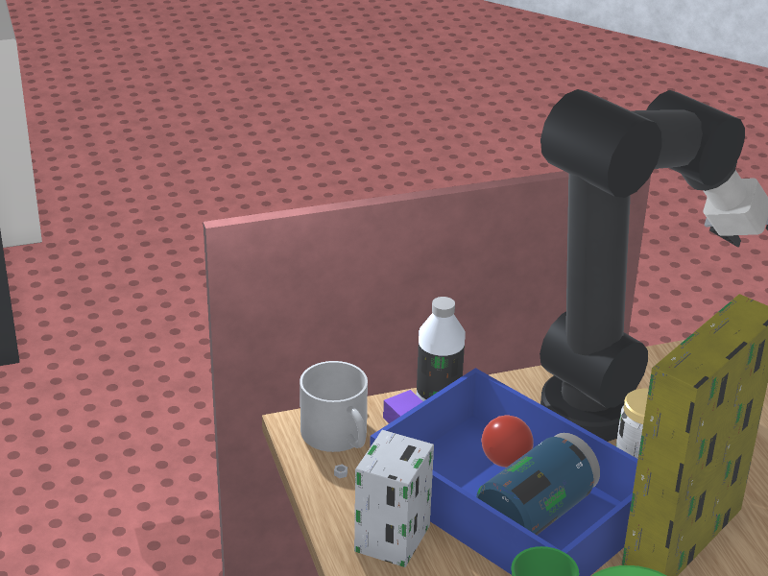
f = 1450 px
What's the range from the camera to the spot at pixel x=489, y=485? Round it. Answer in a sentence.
Looking through the camera, the spot at pixel x=489, y=485 is about 171 cm away.
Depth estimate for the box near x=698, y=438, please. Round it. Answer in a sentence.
Seen from the camera, the box near x=698, y=438 lies at a depth of 158 cm.
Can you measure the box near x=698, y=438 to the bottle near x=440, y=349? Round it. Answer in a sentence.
As the crow flies, the box near x=698, y=438 to the bottle near x=440, y=349 is 43 cm.
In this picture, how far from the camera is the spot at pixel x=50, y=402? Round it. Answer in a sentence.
The camera sees the spot at pixel x=50, y=402 at a depth of 316 cm.
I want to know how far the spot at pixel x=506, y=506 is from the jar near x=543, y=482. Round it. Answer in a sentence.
The spot at pixel x=506, y=506 and the jar near x=543, y=482 sit about 5 cm from each other.
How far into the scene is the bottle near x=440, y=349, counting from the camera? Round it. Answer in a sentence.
The range from the camera to the bottle near x=440, y=349 is 190 cm.
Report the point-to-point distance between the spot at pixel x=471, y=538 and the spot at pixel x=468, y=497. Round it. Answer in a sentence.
A straight line from the spot at pixel x=471, y=538 to the spot at pixel x=468, y=497 would be 6 cm long.
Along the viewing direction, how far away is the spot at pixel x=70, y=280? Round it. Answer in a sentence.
The spot at pixel x=70, y=280 lies at roughly 356 cm from the camera.
